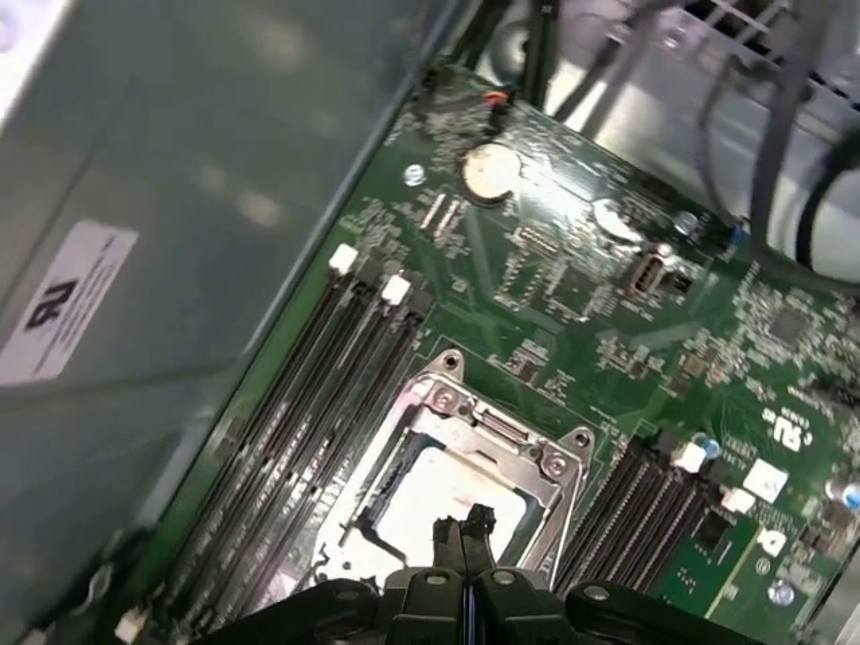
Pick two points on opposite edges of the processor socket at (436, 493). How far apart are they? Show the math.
Real size ≈ 7.7 cm
Edges: (366, 453), (548, 557)
Size in pixels = √((548 − 366)² + (557 − 453)²) = 210 px
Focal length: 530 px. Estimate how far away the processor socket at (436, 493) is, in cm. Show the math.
Depth = focal length × real size / size in pixels = 530 × 7.7 / 210 = 19.4 cm
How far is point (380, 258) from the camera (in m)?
0.20
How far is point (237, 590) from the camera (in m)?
0.20
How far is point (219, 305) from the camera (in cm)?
14.8
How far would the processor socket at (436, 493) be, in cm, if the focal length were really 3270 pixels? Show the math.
Depth = focal length × real size / size in pixels = 3270 × 7.7 / 210 = 119.9 cm
